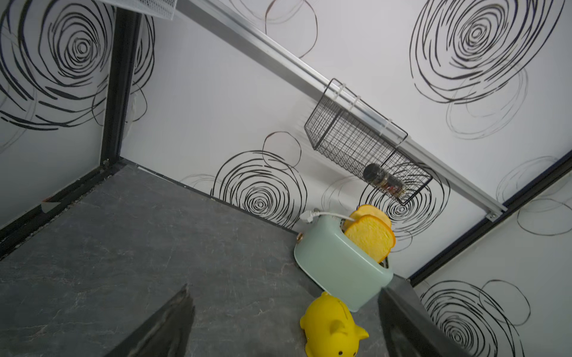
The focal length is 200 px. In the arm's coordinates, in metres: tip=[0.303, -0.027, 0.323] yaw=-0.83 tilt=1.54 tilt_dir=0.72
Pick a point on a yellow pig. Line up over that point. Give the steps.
Yellow pig: pixel (332, 334)
Where the gripper would land: below the image
Error right in the image ~ 0.242 m
Error up in the image ~ 0.136 m
Image right, in the arm's axes = (cos(yaw), sin(yaw)) = (cos(-0.83), sin(-0.83)) = (0.675, -0.738)
Image up, in the arm's axes = (-sin(yaw), cos(yaw)) = (0.738, 0.675)
Move = error right * image right + error up * image up = 0.242 * (0.675, -0.738) + 0.136 * (0.738, 0.675) = (0.264, -0.087) m
Target = tip + move = (0.303, -0.027) + (0.264, -0.087) = (0.567, -0.114) m
Distance to move = sqrt(0.264**2 + (-0.087)**2) = 0.278 m
Lined up before moving (within 0.02 m)? 0.278 >= 0.02, so no
